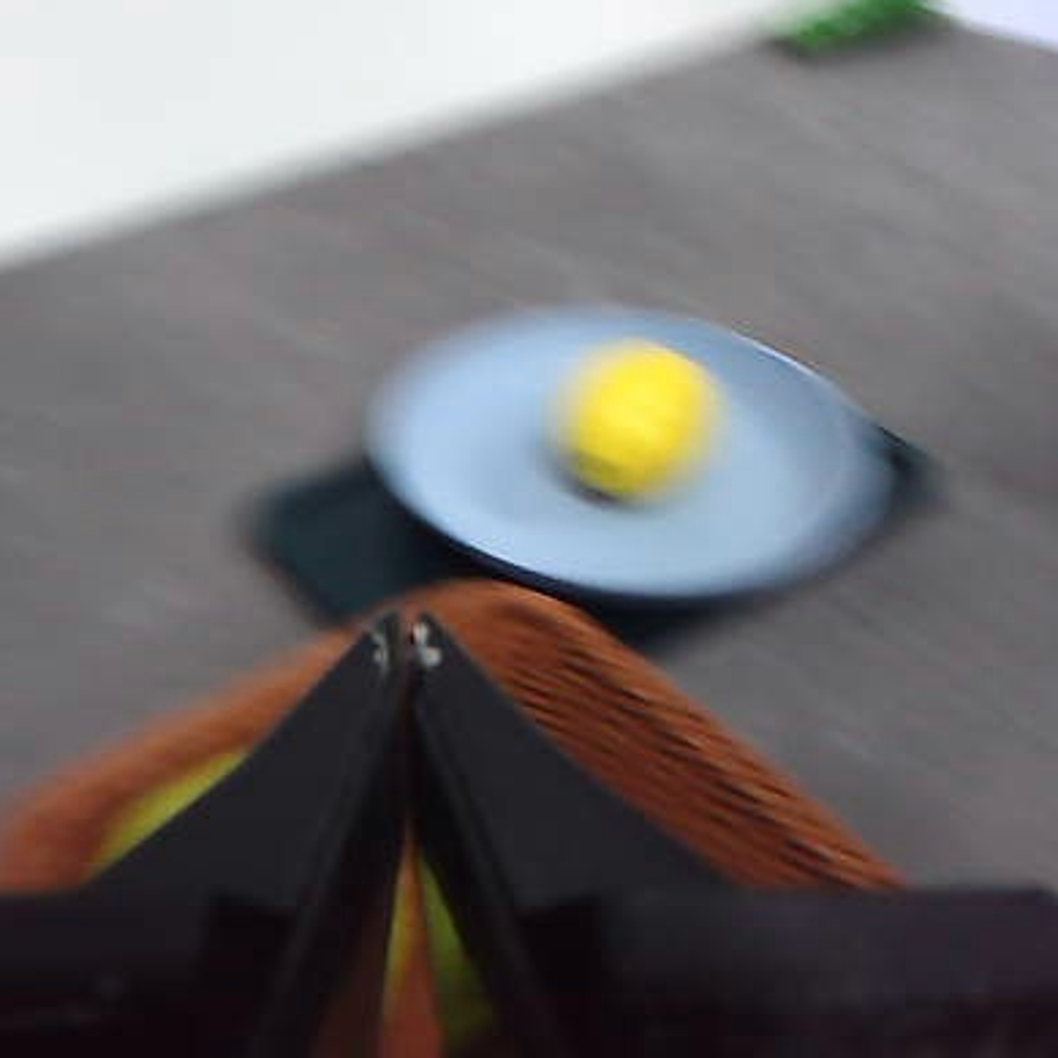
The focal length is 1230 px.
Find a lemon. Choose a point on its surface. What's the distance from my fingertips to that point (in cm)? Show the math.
Where the fingertips would meet: at (403, 656), depth ~ 13.3 cm
Lemon: at (640, 406), depth ~ 51.1 cm
Forward = object depth - fingertip depth = 51.1 - 13.3 = 37.8 cm
Right of the fingertips ~ 9.8 cm
Down from the fingertips ~ -2.7 cm
Total distance = sqrt(forward**2 + right**2 + down**2) = sqrt(37.8**2 + 9.8**2 + (-2.7)**2) = 39.1 cm
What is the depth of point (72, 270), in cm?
78.1
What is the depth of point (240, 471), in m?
0.59
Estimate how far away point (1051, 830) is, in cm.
39.3
